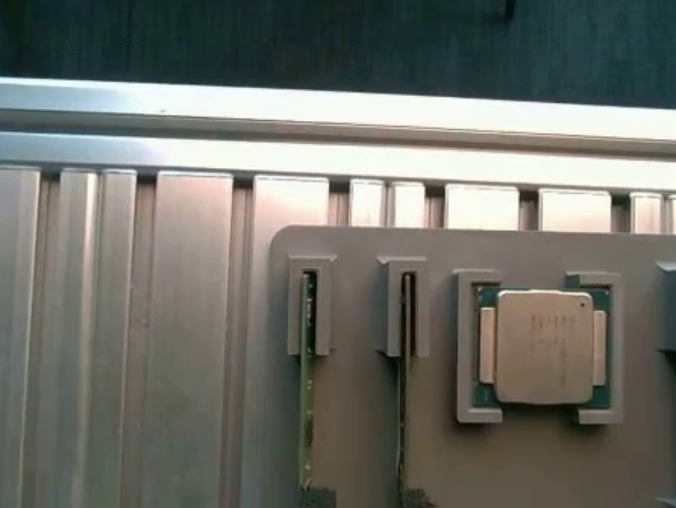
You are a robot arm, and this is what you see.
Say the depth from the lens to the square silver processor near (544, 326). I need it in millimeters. ~227 mm
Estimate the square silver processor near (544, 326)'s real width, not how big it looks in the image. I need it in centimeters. ~3.7 cm
